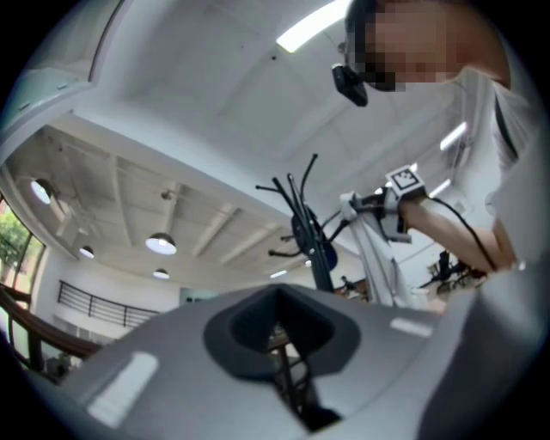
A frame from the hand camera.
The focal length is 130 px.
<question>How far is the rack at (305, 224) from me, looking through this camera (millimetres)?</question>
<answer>Maybe 407 mm.</answer>
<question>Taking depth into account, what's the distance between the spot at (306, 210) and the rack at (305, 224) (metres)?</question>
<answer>roughly 0.073 m</answer>
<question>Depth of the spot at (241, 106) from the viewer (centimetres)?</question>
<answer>It's roughly 166.4 cm from the lens.</answer>
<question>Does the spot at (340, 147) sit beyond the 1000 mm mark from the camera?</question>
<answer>yes</answer>
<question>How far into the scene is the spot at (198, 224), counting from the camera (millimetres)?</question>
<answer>About 3714 mm from the camera.</answer>
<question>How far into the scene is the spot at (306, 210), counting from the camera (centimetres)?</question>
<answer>Somewhere near 46.0 cm.</answer>
